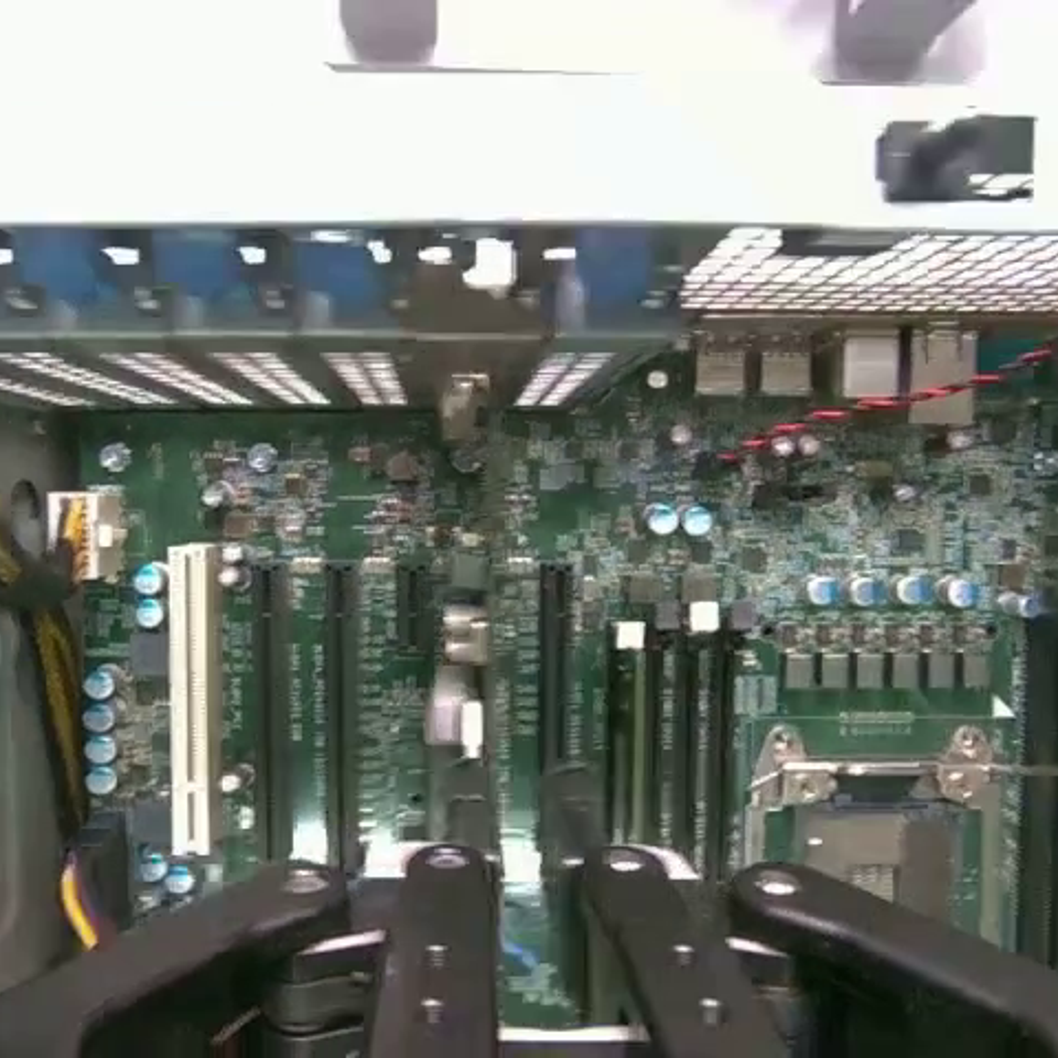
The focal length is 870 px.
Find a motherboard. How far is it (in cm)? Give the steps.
Position in the image: (750, 618)
Edge pixels: (87, 747), (1027, 639)
Size in pixels = sqrt((1027 - 87)**2 + (747 - 639)**2) = 946 px
True size ~ 27.6 cm
Depth = focal length * true size / size in pixels = 870 * 27.6 / 946 = 25.4 cm
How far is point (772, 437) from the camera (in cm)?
24.2
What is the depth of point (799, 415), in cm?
24.6
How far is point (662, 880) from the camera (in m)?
0.104
